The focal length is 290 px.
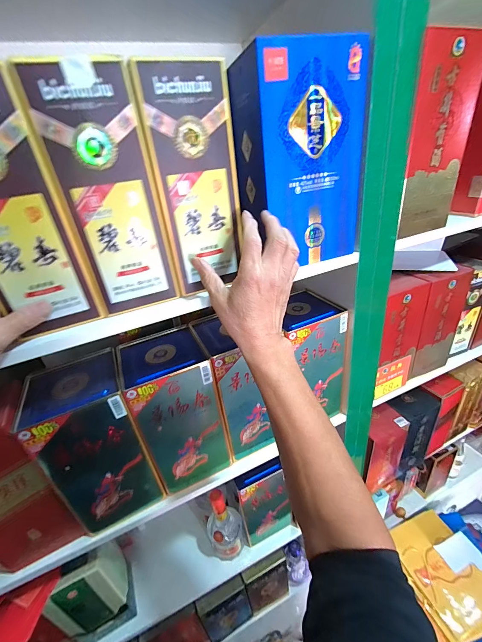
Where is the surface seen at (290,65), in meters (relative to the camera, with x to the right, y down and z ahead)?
(0.058, -0.303, 0.338)

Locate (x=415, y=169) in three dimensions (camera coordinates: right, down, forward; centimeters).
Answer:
(28.1, -24.4, 46.0)

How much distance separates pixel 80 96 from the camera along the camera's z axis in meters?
0.276

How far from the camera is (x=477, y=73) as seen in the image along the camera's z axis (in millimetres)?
434

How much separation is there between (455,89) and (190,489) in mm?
809

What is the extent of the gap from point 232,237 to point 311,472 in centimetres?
30.9

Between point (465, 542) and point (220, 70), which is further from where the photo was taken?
point (465, 542)

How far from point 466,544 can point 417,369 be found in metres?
0.846

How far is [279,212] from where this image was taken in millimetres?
408

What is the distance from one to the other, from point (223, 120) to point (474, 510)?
206.1 cm

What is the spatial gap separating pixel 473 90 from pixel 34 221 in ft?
2.113

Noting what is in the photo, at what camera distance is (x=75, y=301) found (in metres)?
0.350

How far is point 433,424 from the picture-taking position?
2.873 feet

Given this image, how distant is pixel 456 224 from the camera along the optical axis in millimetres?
594

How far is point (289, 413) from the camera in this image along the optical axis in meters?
0.332

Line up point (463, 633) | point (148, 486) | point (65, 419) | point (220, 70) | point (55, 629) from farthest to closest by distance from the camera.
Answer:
point (463, 633) > point (55, 629) > point (148, 486) > point (65, 419) > point (220, 70)

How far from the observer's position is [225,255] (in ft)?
1.323

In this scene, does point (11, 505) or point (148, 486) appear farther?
point (148, 486)

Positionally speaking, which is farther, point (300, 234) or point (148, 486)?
point (148, 486)

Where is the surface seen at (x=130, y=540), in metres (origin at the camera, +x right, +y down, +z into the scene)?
(-0.329, 0.651, 0.849)

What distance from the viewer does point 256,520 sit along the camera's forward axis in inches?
30.17

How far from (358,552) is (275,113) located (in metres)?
0.497

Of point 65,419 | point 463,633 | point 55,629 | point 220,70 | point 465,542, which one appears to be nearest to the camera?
point 220,70
